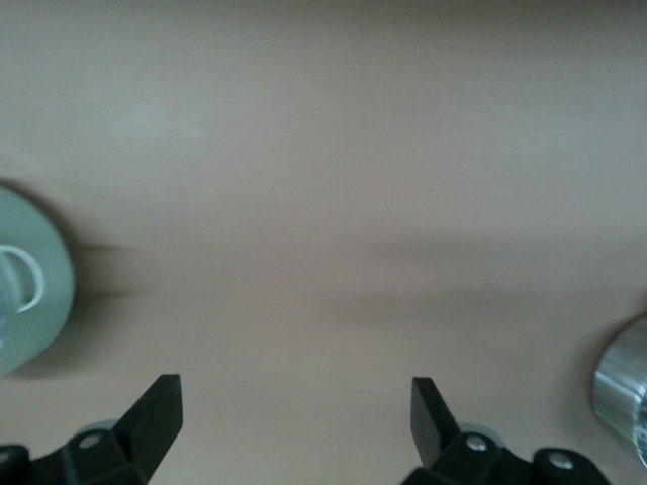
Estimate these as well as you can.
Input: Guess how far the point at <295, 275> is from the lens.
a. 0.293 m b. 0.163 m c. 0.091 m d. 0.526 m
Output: d
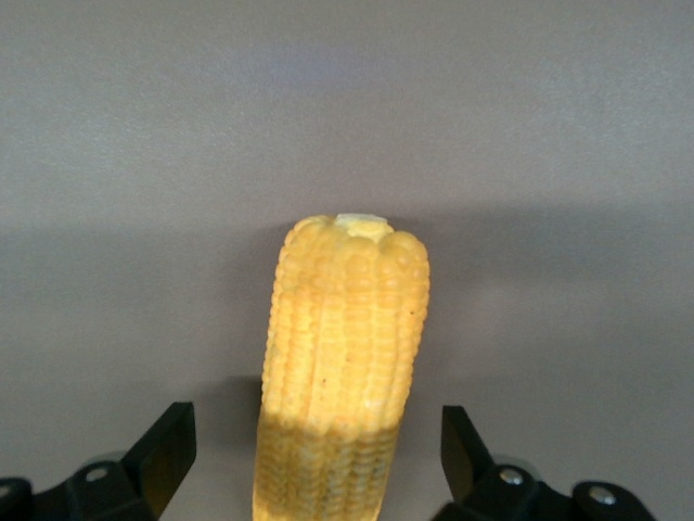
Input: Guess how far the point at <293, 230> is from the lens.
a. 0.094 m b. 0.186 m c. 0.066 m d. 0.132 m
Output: d
